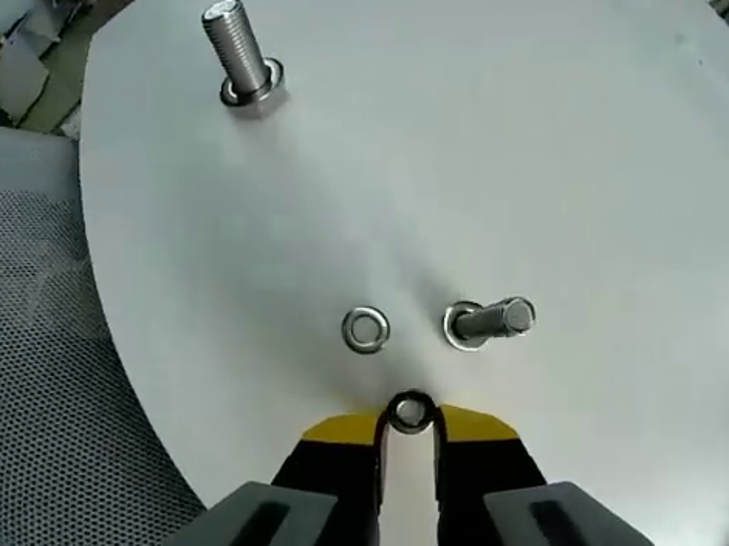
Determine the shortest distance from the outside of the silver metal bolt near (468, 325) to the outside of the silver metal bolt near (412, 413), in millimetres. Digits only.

27

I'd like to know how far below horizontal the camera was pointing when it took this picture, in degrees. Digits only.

78

